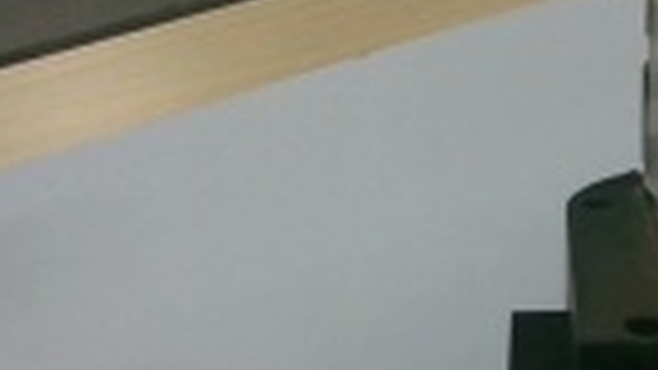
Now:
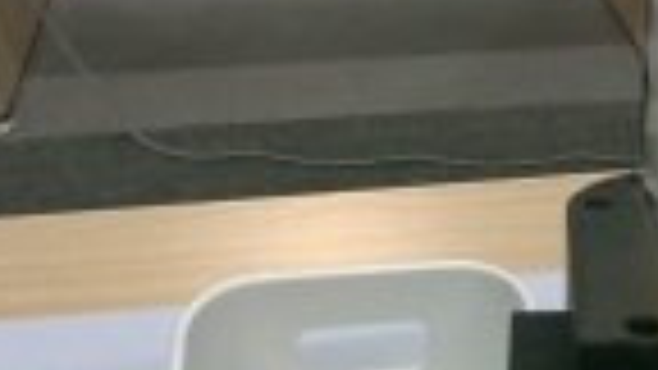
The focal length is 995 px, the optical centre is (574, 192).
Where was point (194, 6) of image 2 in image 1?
out of view
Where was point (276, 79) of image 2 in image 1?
out of view
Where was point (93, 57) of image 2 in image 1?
out of view
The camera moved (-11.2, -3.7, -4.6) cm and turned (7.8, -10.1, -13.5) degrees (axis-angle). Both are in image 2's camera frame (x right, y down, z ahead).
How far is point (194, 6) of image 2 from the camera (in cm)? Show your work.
Same point in image 1: out of view, so can't triangulate
Depth by eye ≈ 208.2 cm
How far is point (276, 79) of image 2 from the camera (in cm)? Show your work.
Same point in image 1: out of view, so can't triangulate
Depth by eye ≈ 187.6 cm
